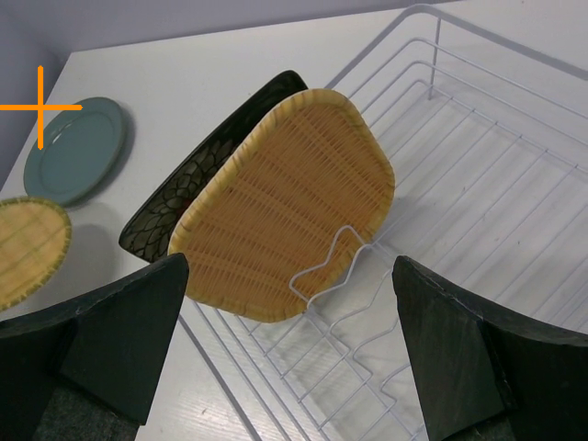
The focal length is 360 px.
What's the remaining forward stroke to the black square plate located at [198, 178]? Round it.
11cm

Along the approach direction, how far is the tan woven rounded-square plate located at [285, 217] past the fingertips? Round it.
11cm

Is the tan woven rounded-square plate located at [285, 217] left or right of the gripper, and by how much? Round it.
1cm to the left

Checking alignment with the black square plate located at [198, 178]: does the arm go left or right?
Left

